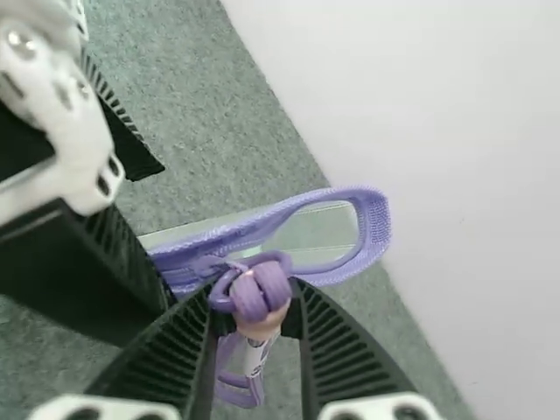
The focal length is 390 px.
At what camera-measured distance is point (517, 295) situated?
47.4 centimetres

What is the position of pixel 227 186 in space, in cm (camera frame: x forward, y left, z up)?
(42.2, 6.5, 2.6)

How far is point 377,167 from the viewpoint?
0.511 meters

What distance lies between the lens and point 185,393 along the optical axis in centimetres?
8.0

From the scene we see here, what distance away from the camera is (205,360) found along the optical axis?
0.093 m

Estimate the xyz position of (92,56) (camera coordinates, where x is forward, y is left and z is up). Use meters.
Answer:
(0.372, 0.184, 0.145)

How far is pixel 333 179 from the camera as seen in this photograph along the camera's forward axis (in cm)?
55.5

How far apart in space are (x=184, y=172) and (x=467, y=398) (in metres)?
0.513

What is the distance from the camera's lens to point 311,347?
94 millimetres

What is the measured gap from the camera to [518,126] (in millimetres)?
400

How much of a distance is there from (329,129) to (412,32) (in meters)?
0.154

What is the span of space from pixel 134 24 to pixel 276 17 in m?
0.175

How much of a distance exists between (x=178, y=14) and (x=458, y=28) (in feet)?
1.038

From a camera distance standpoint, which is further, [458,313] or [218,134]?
[458,313]

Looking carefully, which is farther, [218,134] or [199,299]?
[218,134]

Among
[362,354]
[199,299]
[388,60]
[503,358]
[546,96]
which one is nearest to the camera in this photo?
[362,354]

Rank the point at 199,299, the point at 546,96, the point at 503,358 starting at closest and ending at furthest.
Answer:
the point at 199,299
the point at 546,96
the point at 503,358

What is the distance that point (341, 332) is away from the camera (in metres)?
0.097

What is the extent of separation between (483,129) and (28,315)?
0.441 m

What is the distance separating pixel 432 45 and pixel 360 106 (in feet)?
0.344

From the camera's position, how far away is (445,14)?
0.398 m

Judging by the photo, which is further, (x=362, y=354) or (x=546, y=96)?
(x=546, y=96)

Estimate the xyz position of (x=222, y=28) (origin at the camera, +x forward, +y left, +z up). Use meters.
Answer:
(0.522, 0.086, 0.240)
